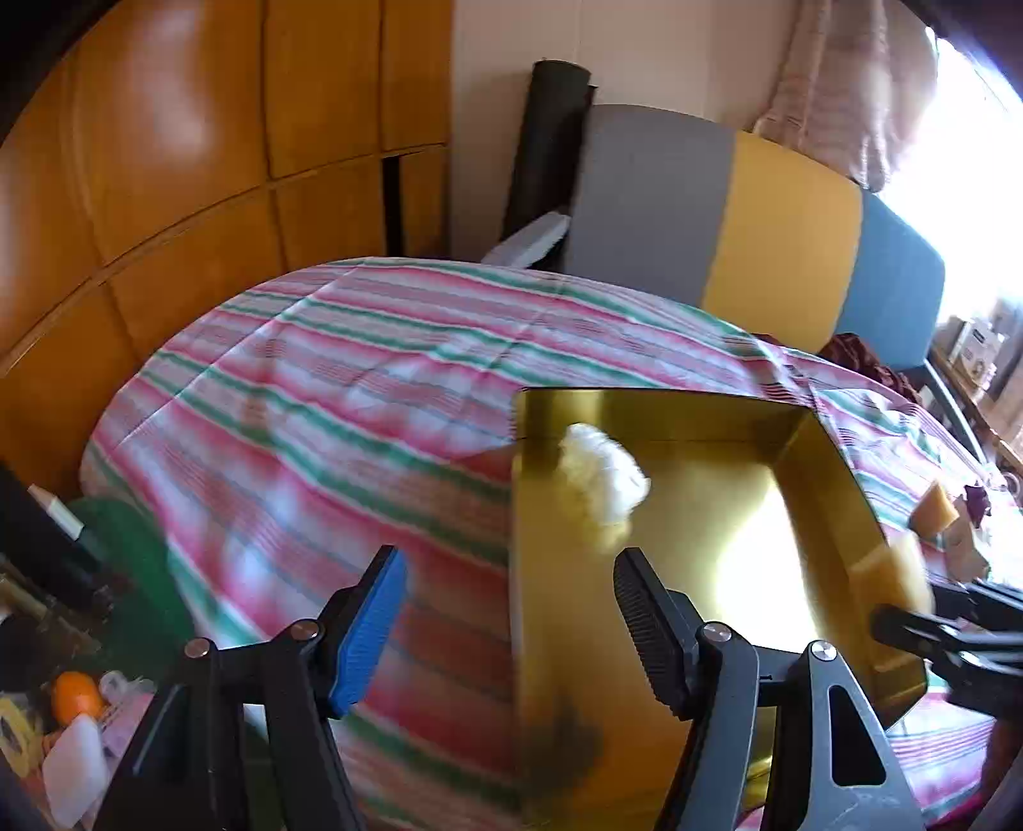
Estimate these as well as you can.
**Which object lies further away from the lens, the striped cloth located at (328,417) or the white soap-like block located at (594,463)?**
the striped cloth

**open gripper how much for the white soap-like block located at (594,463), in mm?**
43 mm

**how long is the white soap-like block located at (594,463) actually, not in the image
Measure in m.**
0.073 m

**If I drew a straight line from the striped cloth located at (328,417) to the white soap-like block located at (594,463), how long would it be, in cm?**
22.8 cm

